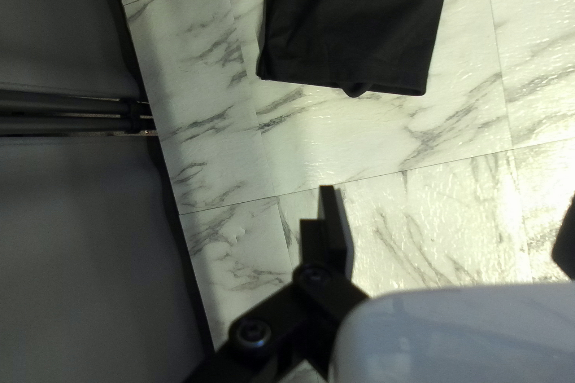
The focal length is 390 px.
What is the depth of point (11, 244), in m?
0.367
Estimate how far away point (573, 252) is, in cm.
13.8
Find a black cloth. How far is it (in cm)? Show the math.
Location: (352, 45)
Opposite edges: (262, 48), (432, 48)
Size in the image = 432 - 262 = 170 px
Physical size ≈ 21.2 cm
Depth = focal length · physical size / size in the image = 390 · 21.2 / 170 = 48.6 cm
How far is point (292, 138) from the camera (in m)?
0.534
